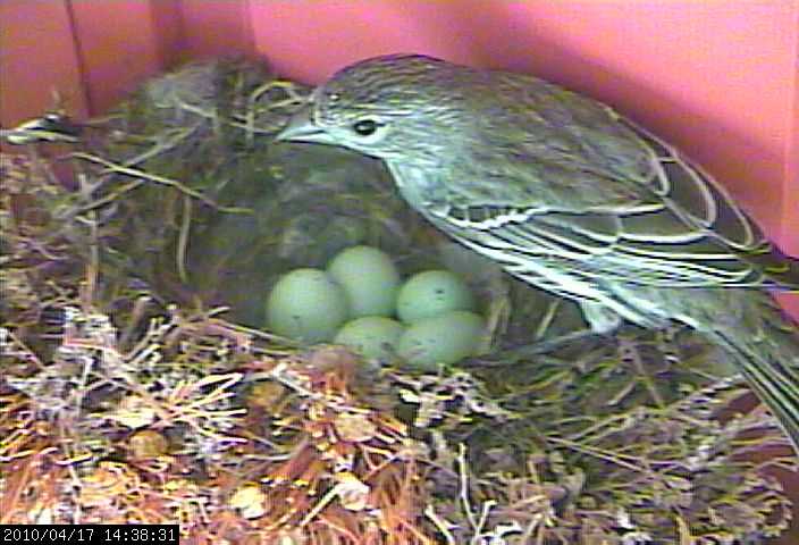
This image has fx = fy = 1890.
- How far away from the viewer does the speckled egg seen at 440,340 sit?
A. 638 mm B. 375 mm
- B. 375 mm
- Report the depth value at pixel 647,409.
A. 1417 mm B. 353 mm C. 707 mm D. 176 mm
- B. 353 mm
- Taking depth into account, what's the distance between pixel 681,464 and the speckled egg seen at 440,340?
A. 32 mm B. 57 mm
- B. 57 mm
- I want to know how far pixel 681,464 is from the camera.
A. 344 mm B. 200 mm
- A. 344 mm
- Report the depth value at pixel 729,245.
A. 349 mm B. 214 mm C. 131 mm
- A. 349 mm
- Pixel 647,409 is how far from pixel 109,304?
A. 202 mm B. 107 mm
- B. 107 mm
